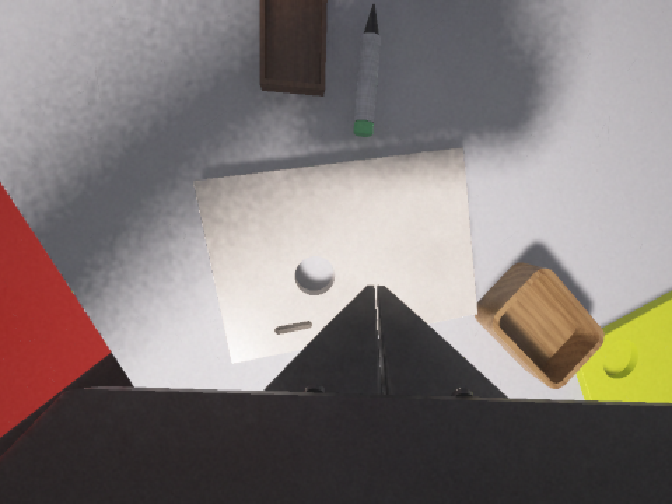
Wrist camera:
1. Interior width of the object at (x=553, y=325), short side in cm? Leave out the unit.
5
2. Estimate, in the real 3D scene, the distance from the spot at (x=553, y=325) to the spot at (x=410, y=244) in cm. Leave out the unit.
16
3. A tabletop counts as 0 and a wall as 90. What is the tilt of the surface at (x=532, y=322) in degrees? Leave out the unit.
0
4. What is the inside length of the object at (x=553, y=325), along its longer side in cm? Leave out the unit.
8
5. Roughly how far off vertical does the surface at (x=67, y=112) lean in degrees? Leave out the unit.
90
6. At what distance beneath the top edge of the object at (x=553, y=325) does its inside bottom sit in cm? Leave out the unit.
2
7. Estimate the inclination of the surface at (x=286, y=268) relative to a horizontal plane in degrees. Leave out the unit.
0
